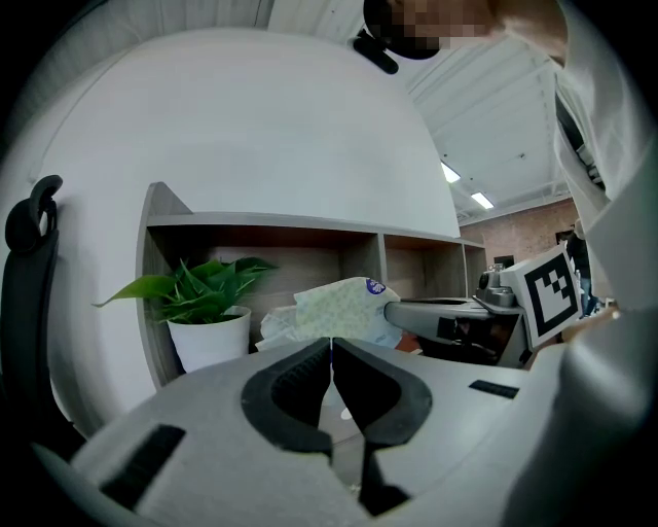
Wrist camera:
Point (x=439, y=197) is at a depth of 58 cm.
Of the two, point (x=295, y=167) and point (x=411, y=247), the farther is point (x=411, y=247).
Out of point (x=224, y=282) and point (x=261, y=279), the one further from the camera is point (x=261, y=279).
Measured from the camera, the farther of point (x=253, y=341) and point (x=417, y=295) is point (x=417, y=295).
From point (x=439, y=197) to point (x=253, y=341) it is 84 cm.
